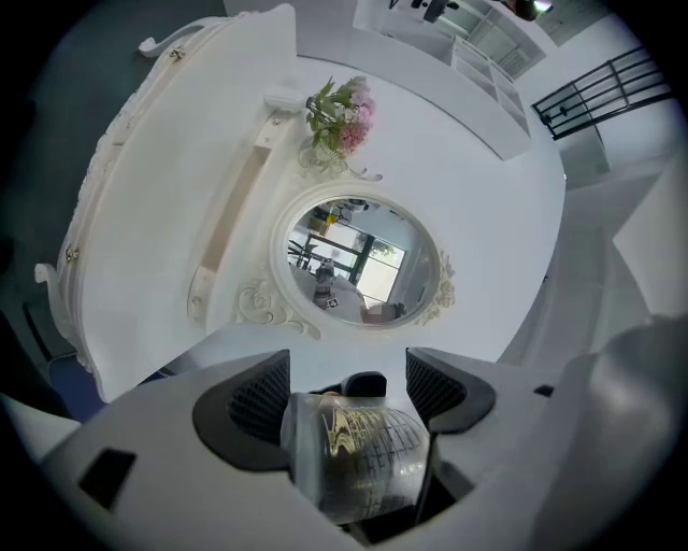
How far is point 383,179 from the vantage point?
51.6 cm

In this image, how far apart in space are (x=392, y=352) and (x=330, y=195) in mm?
614

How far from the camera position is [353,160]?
0.503 metres

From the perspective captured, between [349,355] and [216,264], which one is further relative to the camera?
[349,355]

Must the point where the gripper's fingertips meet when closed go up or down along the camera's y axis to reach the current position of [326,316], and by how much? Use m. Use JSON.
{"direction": "down", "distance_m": 0.094}

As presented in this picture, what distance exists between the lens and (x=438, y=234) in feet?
1.820

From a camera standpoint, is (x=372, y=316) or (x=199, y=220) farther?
(x=372, y=316)

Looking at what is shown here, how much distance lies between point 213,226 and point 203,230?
0.118ft

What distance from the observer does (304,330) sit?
514 mm

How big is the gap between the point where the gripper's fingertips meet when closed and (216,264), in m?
0.449

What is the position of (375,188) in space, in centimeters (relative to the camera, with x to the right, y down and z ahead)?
(10.4, -28.8, 51.3)

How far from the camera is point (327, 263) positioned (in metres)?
0.555

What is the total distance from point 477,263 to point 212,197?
38.82 inches

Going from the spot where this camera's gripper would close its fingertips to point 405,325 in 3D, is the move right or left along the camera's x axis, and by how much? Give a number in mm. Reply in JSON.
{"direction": "right", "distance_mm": 213}

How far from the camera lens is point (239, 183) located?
1.271 feet

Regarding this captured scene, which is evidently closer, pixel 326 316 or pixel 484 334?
pixel 326 316

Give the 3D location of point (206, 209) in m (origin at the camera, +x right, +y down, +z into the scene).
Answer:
(-0.350, -0.161, 0.322)

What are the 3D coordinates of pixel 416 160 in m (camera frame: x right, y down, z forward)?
(0.285, -0.450, 0.544)

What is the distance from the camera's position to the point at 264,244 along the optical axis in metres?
0.476

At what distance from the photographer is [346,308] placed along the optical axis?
1.863 feet

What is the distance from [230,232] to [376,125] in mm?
673

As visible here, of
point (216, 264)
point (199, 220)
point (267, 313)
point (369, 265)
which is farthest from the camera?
point (369, 265)

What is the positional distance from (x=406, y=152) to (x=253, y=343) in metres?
0.927

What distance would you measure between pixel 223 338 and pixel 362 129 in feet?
2.544

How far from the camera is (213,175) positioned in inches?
11.45

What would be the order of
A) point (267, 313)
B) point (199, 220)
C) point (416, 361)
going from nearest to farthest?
point (416, 361) → point (199, 220) → point (267, 313)

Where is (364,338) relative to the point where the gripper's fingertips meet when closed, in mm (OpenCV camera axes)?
(61, 177, 436)
